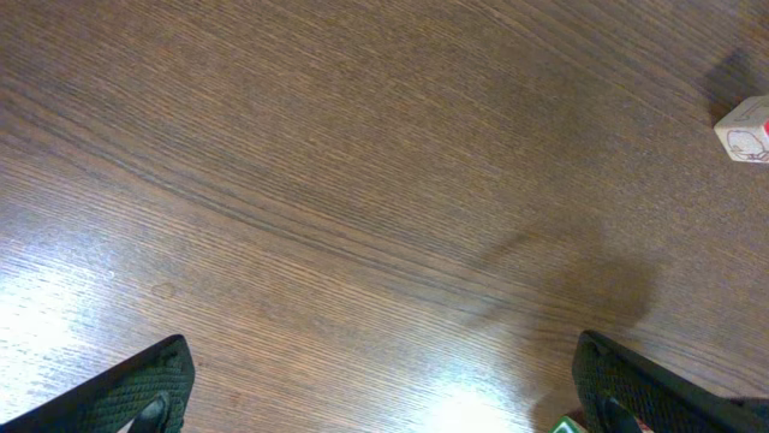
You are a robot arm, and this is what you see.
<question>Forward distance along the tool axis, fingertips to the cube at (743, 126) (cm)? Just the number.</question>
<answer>16.4</answer>
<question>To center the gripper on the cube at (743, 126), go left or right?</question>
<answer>right</answer>
